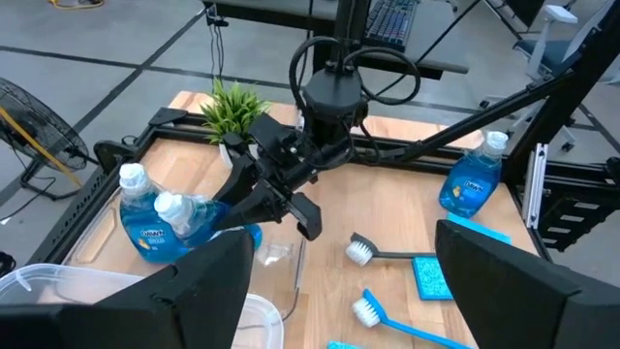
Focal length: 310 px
Sweeping your gaze up the frame from its lower edge, which would you notice first, the small potted plant at (233, 111) or the blue bottle at (192, 213)? the blue bottle
Scanning the photo bottom row first and moving up, which gets encountered earlier, the small potted plant at (233, 111) or the blue bottle at (192, 213)? the blue bottle
Is `depth(the small potted plant at (233, 111)) - depth(the blue bottle at (192, 213))` positive or negative? positive
Sideways bump of the blue bottle at (192, 213) with the gripper: leading edge is right or left, camera view? left
